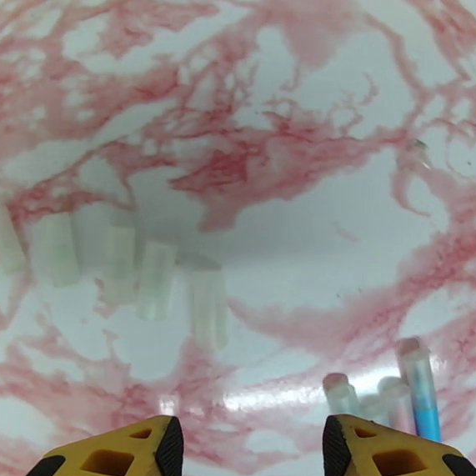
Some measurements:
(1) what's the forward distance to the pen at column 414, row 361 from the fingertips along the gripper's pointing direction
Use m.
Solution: In the gripper's forward direction, the gap from the tips to the pen at column 414, row 361 measures 0.07 m.
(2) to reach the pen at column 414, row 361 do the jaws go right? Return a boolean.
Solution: True
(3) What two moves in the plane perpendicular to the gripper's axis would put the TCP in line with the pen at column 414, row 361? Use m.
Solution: Aligning the claw with the pen at column 414, row 361 in the gripper's own frame takes 0.09 m to the right and 0.05 m down.
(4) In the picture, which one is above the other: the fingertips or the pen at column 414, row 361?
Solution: In the picture, the pen at column 414, row 361 is above the fingertips.
